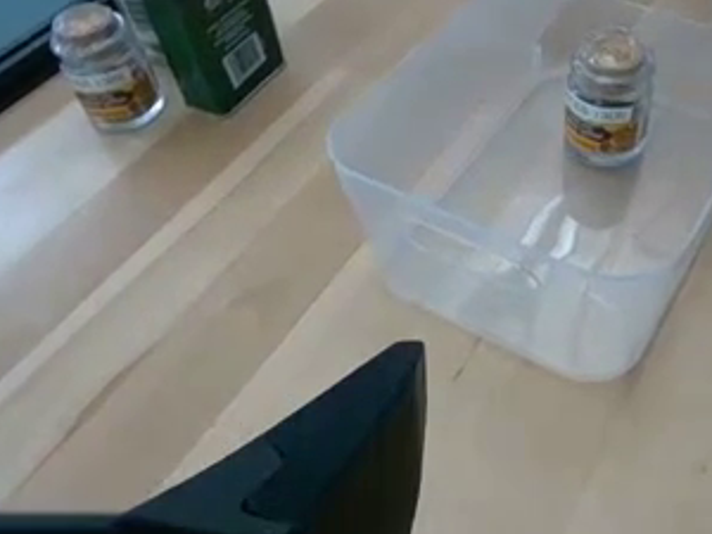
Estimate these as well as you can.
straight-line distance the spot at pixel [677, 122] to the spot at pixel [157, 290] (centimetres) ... 27.3
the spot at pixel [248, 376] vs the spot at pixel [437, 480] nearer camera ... spot at pixel [437, 480]
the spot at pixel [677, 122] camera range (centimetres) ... 38.5
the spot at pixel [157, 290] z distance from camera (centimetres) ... 37.2
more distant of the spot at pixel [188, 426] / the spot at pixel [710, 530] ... spot at pixel [188, 426]
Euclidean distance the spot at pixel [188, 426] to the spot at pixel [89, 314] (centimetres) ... 8.1
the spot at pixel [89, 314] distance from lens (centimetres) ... 36.9
